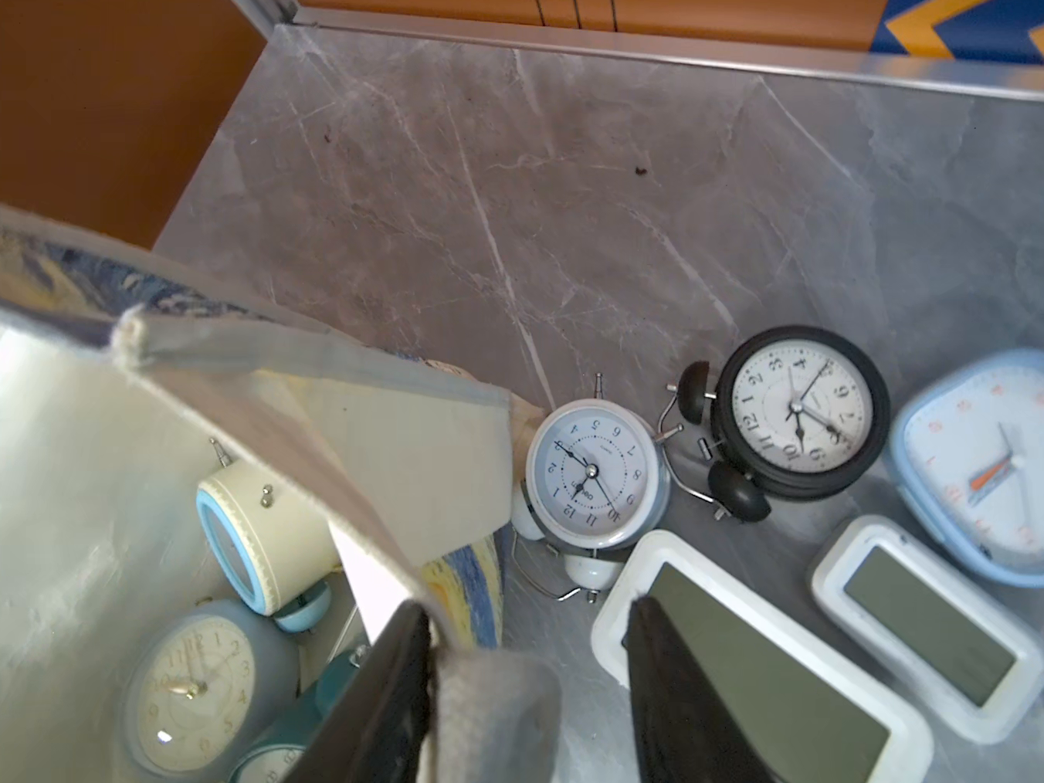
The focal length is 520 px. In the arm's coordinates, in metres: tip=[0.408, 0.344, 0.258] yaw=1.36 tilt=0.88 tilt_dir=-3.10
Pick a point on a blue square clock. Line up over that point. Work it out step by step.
Blue square clock: pixel (1032, 465)
Spot straight below the gripper: (533, 627)
Offset right in the image ≈ 0.185 m
Offset up in the image ≈ 0.051 m
Image right, in the arm's axes = (cos(yaw), sin(yaw)) = (cos(1.36), sin(1.36)) = (0.209, 0.978)
Image up, in the arm's axes = (-sin(yaw), cos(yaw)) = (-0.978, 0.209)
Move = offset right * image right + offset up * image up = 0.185 * (0.209, 0.978) + 0.051 * (-0.978, 0.209) = (-0.011, 0.192) m
New position = tip + move = (0.408, 0.344) + (-0.011, 0.192) = (0.397, 0.536) m
Length of the move = sqrt((-0.011)^2 + 0.192^2) = 0.192 m
Lined up before moving (within 0.02 m)? 0.192 >= 0.02, so no
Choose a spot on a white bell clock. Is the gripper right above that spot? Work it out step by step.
White bell clock: pixel (594, 471)
Spot straight below the gripper: (533, 627)
Offset right in the image ≈ -0.023 m, after correcting for the viewing angle (in raw pixels, the point is right of the landing spot)
Offset up in the image ≈ 0.053 m
Image right, in the arm's axes = (cos(yaw), sin(yaw)) = (cos(1.36), sin(1.36)) = (0.209, 0.978)
Image up, in the arm's axes = (-sin(yaw), cos(yaw)) = (-0.978, 0.209)
Move = offset right * image right + offset up * image up = -0.023 * (0.209, 0.978) + 0.053 * (-0.978, 0.209) = (-0.057, -0.011) m
New position = tip + move = (0.408, 0.344) + (-0.057, -0.011) = (0.351, 0.333) m
Length of the move = sqrt((-0.057)^2 + (-0.011)^2) = 0.058 m
Lined up (within 0.02 m)? 0.058 >= 0.02, so no
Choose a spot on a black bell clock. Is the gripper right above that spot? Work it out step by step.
Black bell clock: pixel (799, 411)
Spot straight below the gripper: (533, 627)
Offset right in the image ≈ 0.087 m
Offset up in the image ≈ 0.079 m
Image right, in the arm's axes = (cos(yaw), sin(yaw)) = (cos(1.36), sin(1.36)) = (0.209, 0.978)
Image up, in the arm's axes = (-sin(yaw), cos(yaw)) = (-0.978, 0.209)
Move = offset right * image right + offset up * image up = 0.087 * (0.209, 0.978) + 0.079 * (-0.978, 0.209) = (-0.059, 0.102) m
New position = tip + move = (0.408, 0.344) + (-0.059, 0.102) = (0.349, 0.446) m
Length of the move = sqrt((-0.059)^2 + 0.102^2) = 0.118 m
Lined up (within 0.02 m)? 0.118 >= 0.02, so no
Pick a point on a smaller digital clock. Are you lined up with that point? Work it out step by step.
Smaller digital clock: pixel (928, 633)
Spot straight below the gripper: (533, 627)
Offset right in the image ≈ 0.129 m
Offset up in the image ≈ -0.018 m
Image right, in the arm's axes = (cos(yaw), sin(yaw)) = (cos(1.36), sin(1.36)) = (0.209, 0.978)
Image up, in the arm's axes = (-sin(yaw), cos(yaw)) = (-0.978, 0.209)
Move = offset right * image right + offset up * image up = 0.129 * (0.209, 0.978) + (-0.018) * (-0.978, 0.209) = (0.045, 0.122) m
New position = tip + move = (0.408, 0.344) + (0.045, 0.122) = (0.453, 0.466) m
Length of the move = sqrt(0.045^2 + 0.122^2) = 0.130 m
Lined up (within 0.02 m)? 0.130 >= 0.02, so no
